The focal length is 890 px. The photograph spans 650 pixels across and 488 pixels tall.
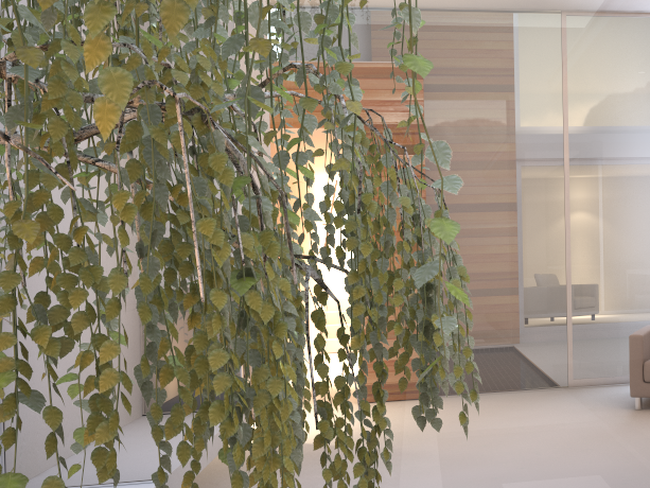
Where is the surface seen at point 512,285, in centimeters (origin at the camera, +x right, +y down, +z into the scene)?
(69, 16, 333)

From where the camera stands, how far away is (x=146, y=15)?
1.91 meters

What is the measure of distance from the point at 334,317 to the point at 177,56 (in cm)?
246

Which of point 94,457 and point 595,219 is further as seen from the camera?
point 595,219

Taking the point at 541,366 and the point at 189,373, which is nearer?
the point at 189,373

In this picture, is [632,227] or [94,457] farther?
[632,227]

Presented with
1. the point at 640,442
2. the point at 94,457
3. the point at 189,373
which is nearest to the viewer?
the point at 94,457

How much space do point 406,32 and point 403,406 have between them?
4.55 feet

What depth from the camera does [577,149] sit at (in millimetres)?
3322

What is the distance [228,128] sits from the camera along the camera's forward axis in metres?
1.32

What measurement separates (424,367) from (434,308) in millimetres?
89

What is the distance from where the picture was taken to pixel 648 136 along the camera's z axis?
329cm

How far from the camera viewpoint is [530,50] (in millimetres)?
3346

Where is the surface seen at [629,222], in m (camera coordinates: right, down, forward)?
(1.14, -0.09, 3.30)

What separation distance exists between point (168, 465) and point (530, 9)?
8.95 ft

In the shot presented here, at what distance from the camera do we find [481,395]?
3.34 m

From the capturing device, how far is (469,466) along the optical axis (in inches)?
131

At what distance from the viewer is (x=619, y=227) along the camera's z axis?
10.8ft

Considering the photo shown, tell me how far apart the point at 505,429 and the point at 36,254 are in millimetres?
1744

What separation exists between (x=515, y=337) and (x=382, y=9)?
1.32 metres

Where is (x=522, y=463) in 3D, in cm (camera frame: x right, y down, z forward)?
(74, 83, 332)

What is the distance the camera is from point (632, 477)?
3.27 meters

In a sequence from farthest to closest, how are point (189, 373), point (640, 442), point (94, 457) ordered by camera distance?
point (640, 442) → point (189, 373) → point (94, 457)
